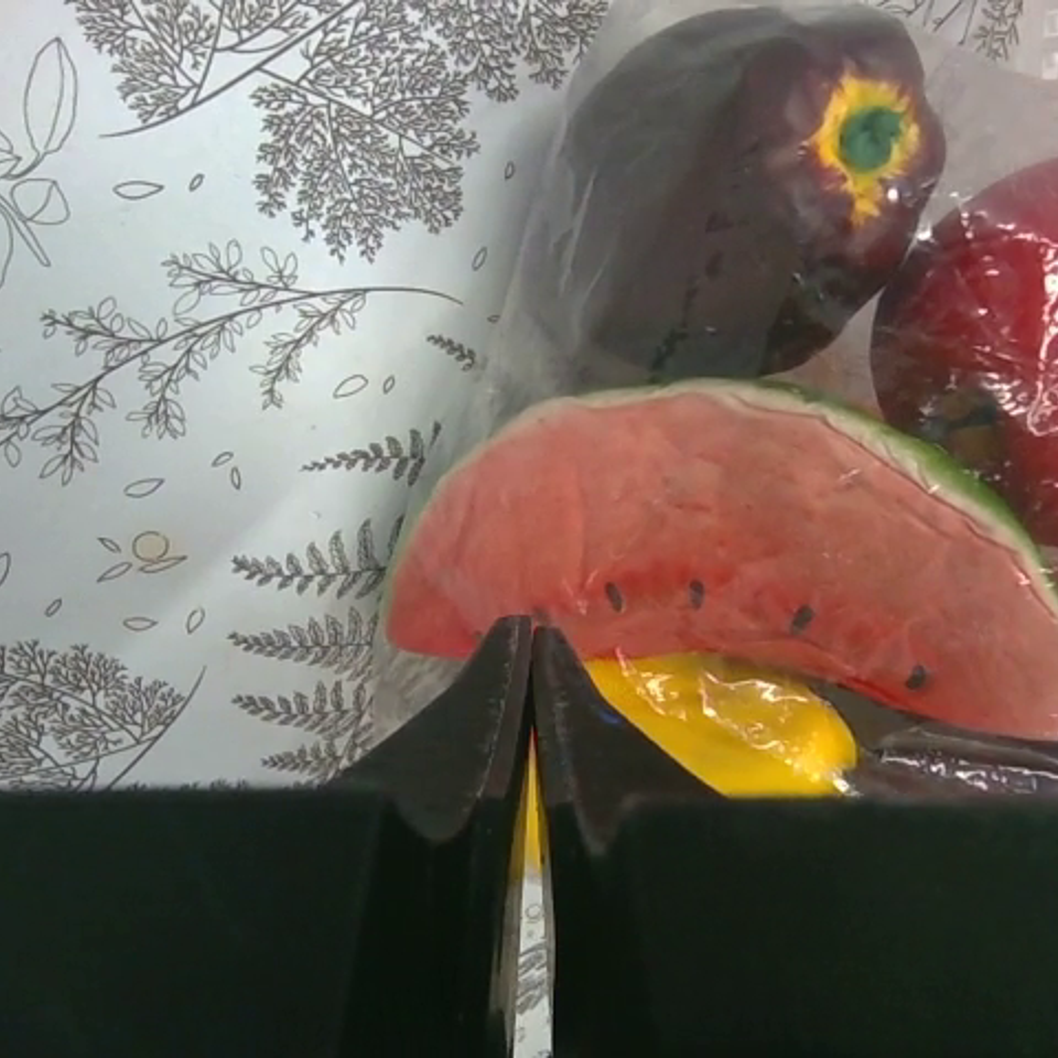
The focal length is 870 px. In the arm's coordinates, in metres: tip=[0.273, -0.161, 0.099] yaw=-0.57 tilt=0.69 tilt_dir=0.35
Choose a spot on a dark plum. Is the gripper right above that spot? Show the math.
Dark plum: at (754, 177)
Spot straight below the gripper: (425, 544)
Offset right in the image: about 0.045 m
Offset up in the image: about 0.075 m
Image right, in the arm's axes = (cos(yaw), sin(yaw)) = (cos(-0.57), sin(-0.57)) = (0.842, -0.540)
Image up, in the arm's axes = (-sin(yaw), cos(yaw)) = (0.540, 0.842)
Move = offset right * image right + offset up * image up = 0.045 * (0.842, -0.540) + 0.075 * (0.540, 0.842) = (0.078, 0.039) m
New position = tip + move = (0.273, -0.161) + (0.078, 0.039) = (0.351, -0.122) m
Distance to move = sqrt(0.078^2 + 0.039^2) = 0.087 m
Lined up (within 0.02 m)? 0.087 >= 0.02, so no
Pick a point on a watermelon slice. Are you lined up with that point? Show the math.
Watermelon slice: at (732, 530)
Spot straight below the gripper: (425, 544)
Offset right in the image: about 0.048 m
Offset up in the image: about 0.010 m
Image right, in the arm's axes = (cos(yaw), sin(yaw)) = (cos(-0.57), sin(-0.57)) = (0.842, -0.540)
Image up, in the arm's axes = (-sin(yaw), cos(yaw)) = (0.540, 0.842)
Move = offset right * image right + offset up * image up = 0.048 * (0.842, -0.540) + 0.010 * (0.540, 0.842) = (0.046, -0.018) m
New position = tip + move = (0.273, -0.161) + (0.046, -0.018) = (0.319, -0.179) m
Distance to move = sqrt(0.046^2 + (-0.018)^2) = 0.049 m
Lined up (within 0.02 m)? 0.049 >= 0.02, so no
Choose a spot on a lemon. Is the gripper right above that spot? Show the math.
Lemon: at (721, 728)
Spot straight below the gripper: (425, 544)
Offset right in the image: about 0.046 m
Offset up in the image: about -0.032 m
Image right, in the arm's axes = (cos(yaw), sin(yaw)) = (cos(-0.57), sin(-0.57)) = (0.842, -0.540)
Image up, in the arm's axes = (-sin(yaw), cos(yaw)) = (0.540, 0.842)
Move = offset right * image right + offset up * image up = 0.046 * (0.842, -0.540) + (-0.032) * (0.540, 0.842) = (0.021, -0.052) m
New position = tip + move = (0.273, -0.161) + (0.021, -0.052) = (0.294, -0.213) m
Distance to move = sqrt(0.021^2 + (-0.052)^2) = 0.056 m
Lined up (within 0.02 m)? 0.056 >= 0.02, so no
